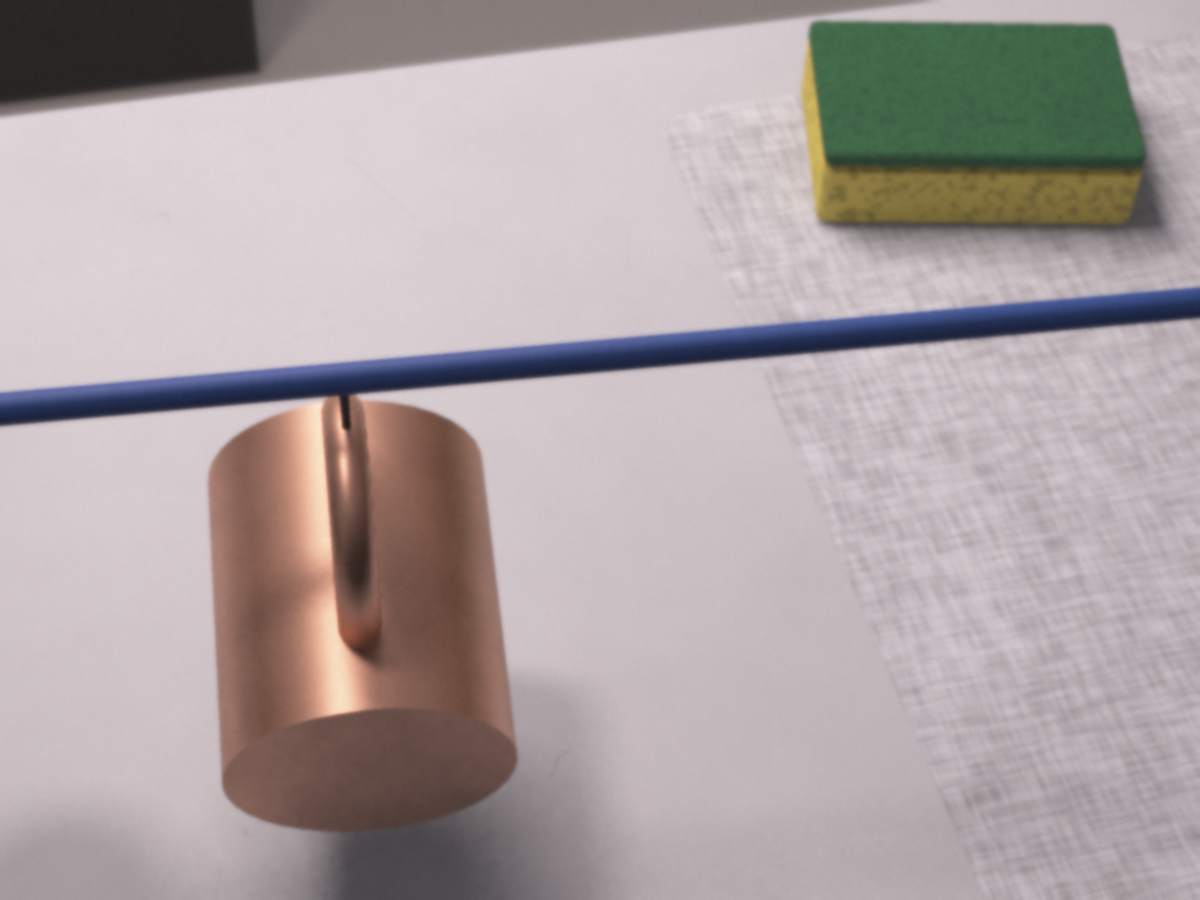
Operator: Give the depth of the point at (521, 764) relative to the camera. I need it in centimetres. Roughly is fine.
Robot: 64
Operator: Depth-wise, the point at (669, 813) or the mug located at (357, 643): which comes first?
Robot: mug located at (357, 643)
Operator: distance camera the sponge located at (969, 122)
I need it in centimetres. Roughly is fine.
Robot: 77
Operator: When you look at this picture and think about how far things are from the camera, which would you say is nearer, the point at (1080, 181) or the point at (325, 642)?
Robot: point at (325, 642)
Operator: Less than 200 cm from the camera: is that where the point at (1088, 226) is? Return a boolean.
Robot: True
Operator: How far is the sponge located at (969, 122) from the mug located at (357, 643)? I need it in centimetres. Roughly is fine.
Robot: 33
Operator: The point at (434, 684) and the point at (40, 206): which one is nearer to the camera?
Robot: point at (434, 684)
